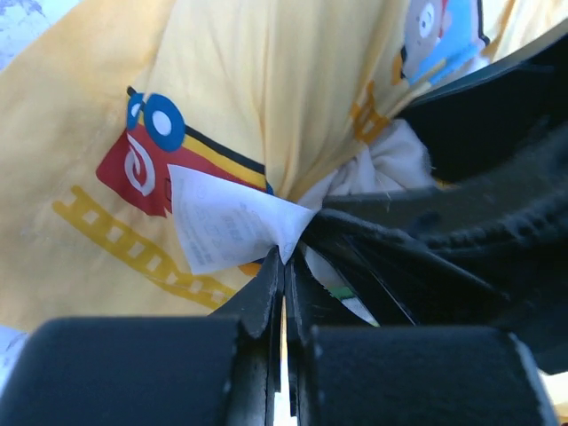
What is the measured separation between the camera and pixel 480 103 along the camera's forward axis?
4.83 inches

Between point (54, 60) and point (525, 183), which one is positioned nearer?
point (525, 183)

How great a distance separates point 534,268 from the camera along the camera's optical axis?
59 mm

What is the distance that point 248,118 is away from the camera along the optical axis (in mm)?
122

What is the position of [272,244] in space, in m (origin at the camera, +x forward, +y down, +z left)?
(0.126, 0.011, 0.006)

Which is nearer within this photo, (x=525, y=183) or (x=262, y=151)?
(x=525, y=183)

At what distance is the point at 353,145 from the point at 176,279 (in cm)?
9.1

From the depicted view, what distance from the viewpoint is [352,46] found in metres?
0.118

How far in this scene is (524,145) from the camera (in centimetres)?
12.2

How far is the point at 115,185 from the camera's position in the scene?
0.147 m

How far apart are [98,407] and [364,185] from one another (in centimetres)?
11.9

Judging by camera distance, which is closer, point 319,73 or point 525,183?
point 525,183

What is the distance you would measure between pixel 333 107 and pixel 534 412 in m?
0.108

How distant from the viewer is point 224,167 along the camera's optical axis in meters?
0.128

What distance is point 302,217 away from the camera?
0.121 meters

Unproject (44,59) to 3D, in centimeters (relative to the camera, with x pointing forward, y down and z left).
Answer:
(12.9, -5.8, 9.1)

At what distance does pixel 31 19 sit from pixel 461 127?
0.547 feet

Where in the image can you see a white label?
[223, 226]
